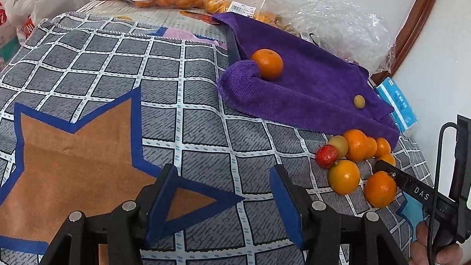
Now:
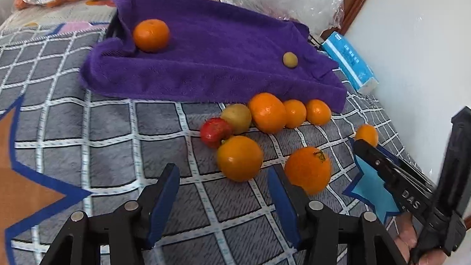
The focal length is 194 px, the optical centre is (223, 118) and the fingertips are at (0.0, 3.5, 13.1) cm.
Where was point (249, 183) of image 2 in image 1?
[346, 197]
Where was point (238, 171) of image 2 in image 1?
[346, 186]
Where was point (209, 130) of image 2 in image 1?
[328, 153]
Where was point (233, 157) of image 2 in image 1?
[348, 175]
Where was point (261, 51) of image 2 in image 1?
[339, 91]
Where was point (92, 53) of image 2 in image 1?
[232, 69]
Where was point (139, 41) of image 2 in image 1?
[261, 67]
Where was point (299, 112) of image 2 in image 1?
[373, 147]
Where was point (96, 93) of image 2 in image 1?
[232, 107]
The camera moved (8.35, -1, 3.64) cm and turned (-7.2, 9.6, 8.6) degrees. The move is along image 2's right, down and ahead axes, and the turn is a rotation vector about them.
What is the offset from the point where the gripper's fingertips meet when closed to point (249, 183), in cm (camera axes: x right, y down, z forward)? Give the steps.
Match in image 1: (346, 197)
Lens distortion: too large to triangulate
Depth: about 14.5 cm
Right of the camera: about 2.0 cm
Down from the camera: about 5.1 cm
From the fingertips = (right, down, depth) - fingertips = (2.0, 5.1, 14.5) - (0.0, 3.5, 13.1) = (2.0, 1.6, 1.4) cm
Would closing now pinch that exact spot? no
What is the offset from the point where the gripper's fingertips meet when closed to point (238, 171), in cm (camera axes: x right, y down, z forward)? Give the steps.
Match in image 1: (346, 186)
Lens distortion: too large to triangulate
Depth: about 12.9 cm
Right of the camera: about 1.0 cm
Down from the camera: about 3.7 cm
From the fingertips = (right, down, depth) - fingertips = (1.0, 3.7, 12.9) - (0.0, 3.5, 13.1) = (1.0, 0.2, -0.2) cm
Would closing now pinch that exact spot? yes
